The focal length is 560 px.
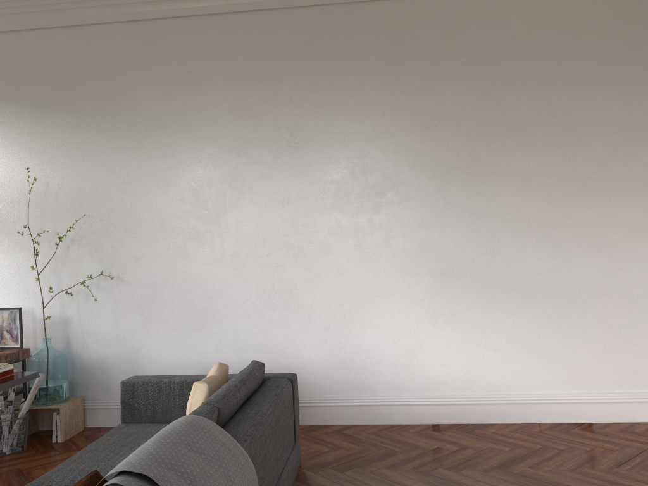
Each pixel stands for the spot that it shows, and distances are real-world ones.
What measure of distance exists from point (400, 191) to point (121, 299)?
268 cm

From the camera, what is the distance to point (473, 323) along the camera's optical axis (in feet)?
15.7

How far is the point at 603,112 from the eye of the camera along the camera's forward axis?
4.66 meters

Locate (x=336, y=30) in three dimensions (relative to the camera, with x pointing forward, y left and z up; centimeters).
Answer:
(488, -11, 195)

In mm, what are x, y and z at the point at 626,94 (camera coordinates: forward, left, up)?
(4643, -2506, 1329)

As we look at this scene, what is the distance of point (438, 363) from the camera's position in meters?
4.80

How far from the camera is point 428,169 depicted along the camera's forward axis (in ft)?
15.8

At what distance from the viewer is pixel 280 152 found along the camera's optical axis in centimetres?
493

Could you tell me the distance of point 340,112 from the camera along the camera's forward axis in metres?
4.88

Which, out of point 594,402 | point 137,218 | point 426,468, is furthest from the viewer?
point 137,218

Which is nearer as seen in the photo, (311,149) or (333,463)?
(333,463)

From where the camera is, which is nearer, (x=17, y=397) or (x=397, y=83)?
(x=397, y=83)

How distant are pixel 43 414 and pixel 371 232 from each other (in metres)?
3.36

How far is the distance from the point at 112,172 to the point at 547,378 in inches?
165

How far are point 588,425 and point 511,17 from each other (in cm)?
345

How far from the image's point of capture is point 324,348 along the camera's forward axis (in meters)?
4.90

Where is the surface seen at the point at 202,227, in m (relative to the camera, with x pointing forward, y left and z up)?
(5.01, 1.08, 0.25)

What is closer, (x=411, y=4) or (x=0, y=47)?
(x=411, y=4)

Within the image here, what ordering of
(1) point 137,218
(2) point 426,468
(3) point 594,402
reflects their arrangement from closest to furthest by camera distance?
(2) point 426,468 < (3) point 594,402 < (1) point 137,218

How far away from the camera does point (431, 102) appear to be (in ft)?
15.8

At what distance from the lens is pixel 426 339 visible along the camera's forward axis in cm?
481

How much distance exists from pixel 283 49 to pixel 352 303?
2307 mm

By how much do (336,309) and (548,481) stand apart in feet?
6.95
